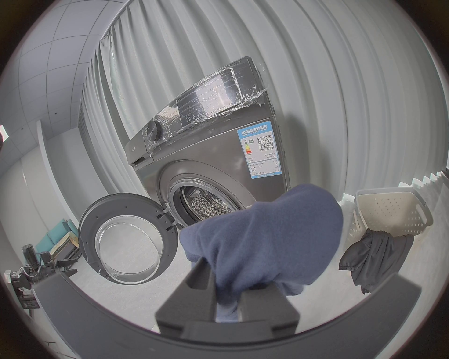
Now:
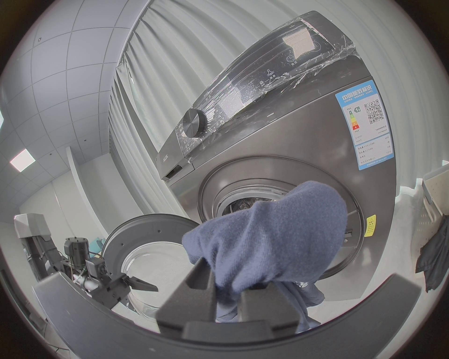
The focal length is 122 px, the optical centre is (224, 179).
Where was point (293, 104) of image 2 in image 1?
[211, 133]
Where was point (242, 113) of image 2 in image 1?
[182, 133]
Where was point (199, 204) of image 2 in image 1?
[158, 187]
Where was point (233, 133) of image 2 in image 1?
[177, 143]
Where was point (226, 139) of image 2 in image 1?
[173, 146]
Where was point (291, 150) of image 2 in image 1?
[209, 160]
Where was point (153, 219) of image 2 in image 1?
[121, 197]
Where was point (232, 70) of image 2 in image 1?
[180, 100]
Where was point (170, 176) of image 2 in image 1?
[136, 163]
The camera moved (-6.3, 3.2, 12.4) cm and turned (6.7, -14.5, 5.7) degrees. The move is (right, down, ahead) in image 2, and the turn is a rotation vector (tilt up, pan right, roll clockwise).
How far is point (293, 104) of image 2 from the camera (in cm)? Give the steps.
Same point in image 1: (211, 133)
Lens distortion: too large to triangulate
Depth by eye ~ 13.1 cm
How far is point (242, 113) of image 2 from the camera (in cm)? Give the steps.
Same point in image 1: (182, 133)
Lens distortion: too large to triangulate
Depth by eye ~ 17.1 cm
